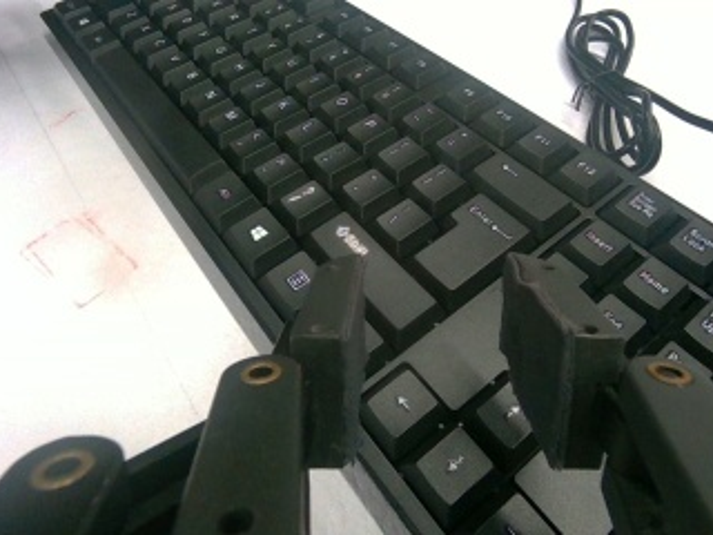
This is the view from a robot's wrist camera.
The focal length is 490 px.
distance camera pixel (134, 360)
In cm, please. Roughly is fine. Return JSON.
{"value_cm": 16}
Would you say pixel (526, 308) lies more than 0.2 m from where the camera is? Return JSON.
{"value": false}
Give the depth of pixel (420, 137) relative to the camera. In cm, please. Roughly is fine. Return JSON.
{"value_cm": 18}
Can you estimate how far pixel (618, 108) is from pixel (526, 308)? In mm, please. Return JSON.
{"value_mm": 150}
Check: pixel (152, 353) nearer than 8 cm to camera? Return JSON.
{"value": false}
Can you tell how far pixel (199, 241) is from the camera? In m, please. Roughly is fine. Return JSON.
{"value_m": 0.18}
